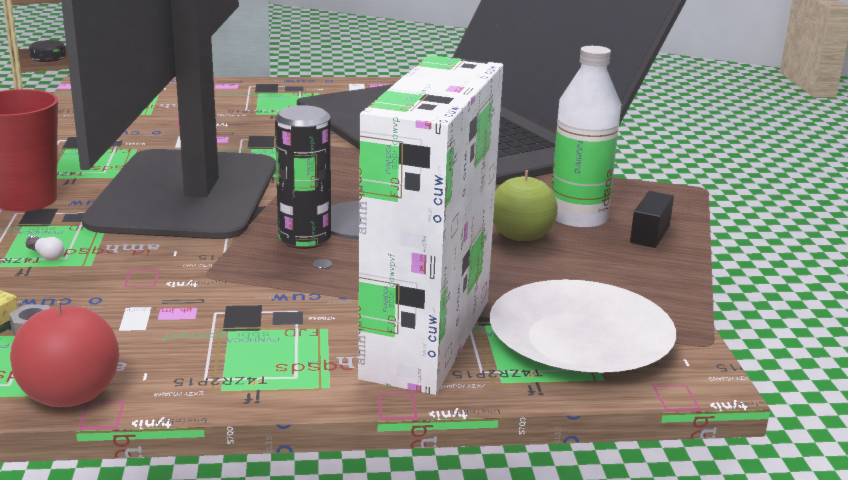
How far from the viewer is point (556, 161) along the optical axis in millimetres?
1132

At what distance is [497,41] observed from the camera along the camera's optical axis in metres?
1.505

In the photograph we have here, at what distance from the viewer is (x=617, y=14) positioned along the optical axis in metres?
1.345

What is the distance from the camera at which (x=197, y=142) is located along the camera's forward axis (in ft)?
3.697

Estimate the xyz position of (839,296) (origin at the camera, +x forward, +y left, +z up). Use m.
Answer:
(2.426, -0.936, -0.127)

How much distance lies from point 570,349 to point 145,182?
0.536 metres

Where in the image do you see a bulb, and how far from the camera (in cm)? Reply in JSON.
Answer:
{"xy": [46, 247], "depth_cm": 101.6}

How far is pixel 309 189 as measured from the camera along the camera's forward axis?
1039 millimetres

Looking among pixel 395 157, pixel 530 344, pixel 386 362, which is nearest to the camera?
pixel 395 157

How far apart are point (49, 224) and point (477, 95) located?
52.0 cm

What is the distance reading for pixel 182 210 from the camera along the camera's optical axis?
3.674 feet

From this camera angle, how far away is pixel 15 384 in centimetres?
83.7

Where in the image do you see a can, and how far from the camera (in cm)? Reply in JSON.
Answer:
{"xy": [303, 176], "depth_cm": 103.2}

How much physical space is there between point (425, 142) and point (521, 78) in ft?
2.349

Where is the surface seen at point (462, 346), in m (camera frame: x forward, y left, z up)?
(0.907, -0.032, -0.090)

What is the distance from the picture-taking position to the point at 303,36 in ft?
14.121

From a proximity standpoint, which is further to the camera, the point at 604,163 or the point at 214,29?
the point at 214,29

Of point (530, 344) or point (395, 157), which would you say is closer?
point (395, 157)

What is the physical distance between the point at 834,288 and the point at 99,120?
199.6cm
